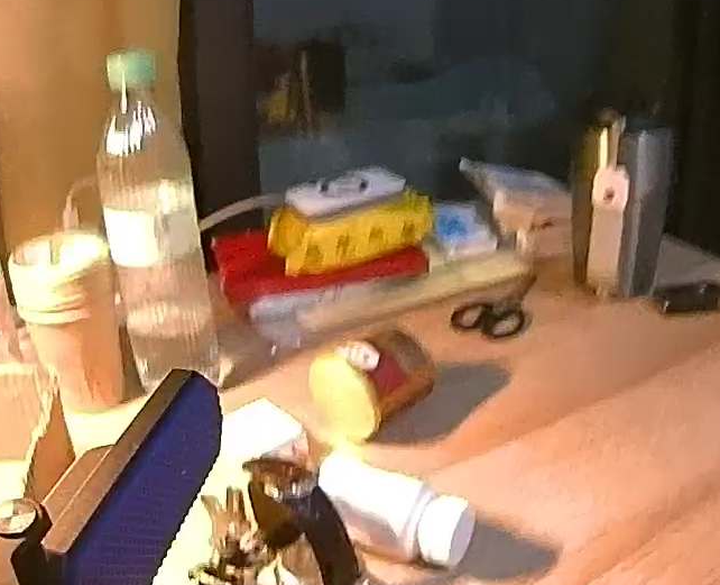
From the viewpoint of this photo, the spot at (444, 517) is 12.4 inches away.
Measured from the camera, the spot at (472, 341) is 20.8 inches away.
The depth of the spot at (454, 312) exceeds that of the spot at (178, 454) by 18.6 inches.
